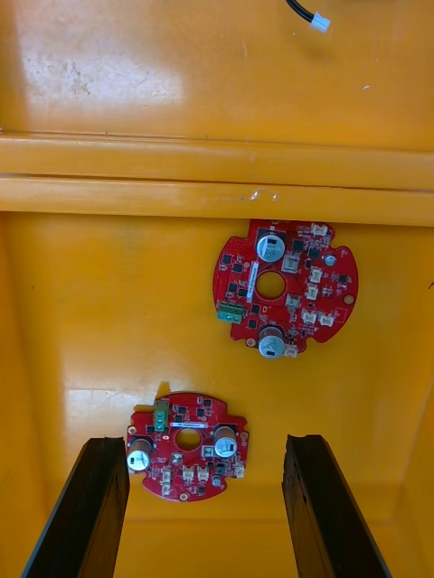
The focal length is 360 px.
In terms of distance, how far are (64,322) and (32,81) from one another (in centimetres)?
14.8

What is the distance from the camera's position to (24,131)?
20.4cm

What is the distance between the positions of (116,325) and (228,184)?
5.39 inches

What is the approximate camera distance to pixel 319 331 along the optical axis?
0.230 meters

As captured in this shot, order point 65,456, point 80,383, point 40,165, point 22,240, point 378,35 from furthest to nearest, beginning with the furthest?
1. point 65,456
2. point 80,383
3. point 22,240
4. point 378,35
5. point 40,165

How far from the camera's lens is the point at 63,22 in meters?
0.187

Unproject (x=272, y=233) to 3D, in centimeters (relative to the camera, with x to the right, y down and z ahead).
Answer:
(3.9, -2.8, 21.4)

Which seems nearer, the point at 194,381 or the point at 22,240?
the point at 22,240

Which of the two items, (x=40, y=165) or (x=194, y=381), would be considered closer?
(x=40, y=165)

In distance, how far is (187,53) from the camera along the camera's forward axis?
19.3cm

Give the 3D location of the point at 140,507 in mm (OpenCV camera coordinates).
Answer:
(-57, 192, 297)

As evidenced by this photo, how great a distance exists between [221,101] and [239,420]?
8.56 inches

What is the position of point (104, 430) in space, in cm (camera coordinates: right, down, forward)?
(-8.0, 11.6, 27.3)

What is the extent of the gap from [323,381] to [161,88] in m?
0.222

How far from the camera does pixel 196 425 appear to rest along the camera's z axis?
26.5 centimetres

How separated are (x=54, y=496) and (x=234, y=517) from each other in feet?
0.502

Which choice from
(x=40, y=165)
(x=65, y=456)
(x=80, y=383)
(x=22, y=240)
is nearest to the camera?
(x=40, y=165)

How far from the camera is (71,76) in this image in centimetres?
19.6

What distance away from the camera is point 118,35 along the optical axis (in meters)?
0.190

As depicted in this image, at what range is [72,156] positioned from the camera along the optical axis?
0.149 meters

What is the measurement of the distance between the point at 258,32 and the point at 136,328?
19.3 centimetres

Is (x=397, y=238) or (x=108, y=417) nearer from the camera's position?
(x=397, y=238)

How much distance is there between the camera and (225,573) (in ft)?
0.911
